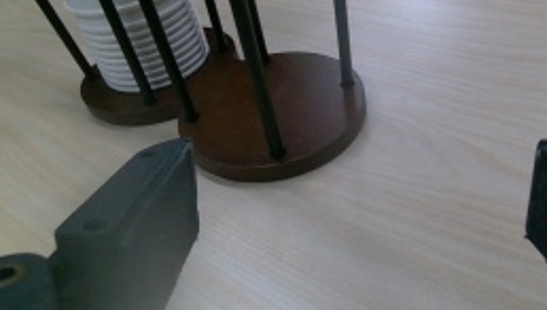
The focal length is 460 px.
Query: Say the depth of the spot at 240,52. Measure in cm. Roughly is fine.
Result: Roughly 34 cm.
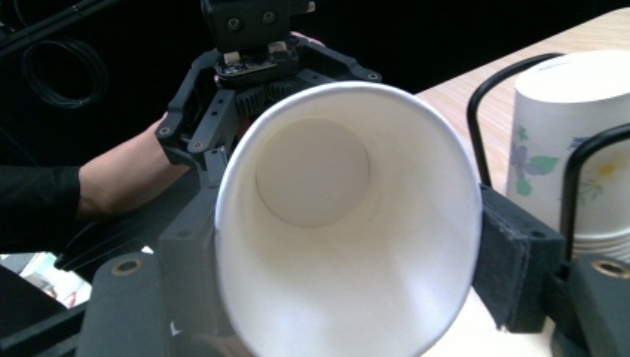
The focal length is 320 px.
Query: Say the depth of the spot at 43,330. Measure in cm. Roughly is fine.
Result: Roughly 6 cm.
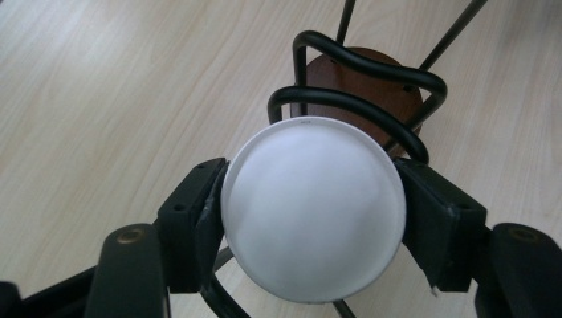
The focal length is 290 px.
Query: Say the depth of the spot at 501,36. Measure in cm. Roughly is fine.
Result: Roughly 25 cm.
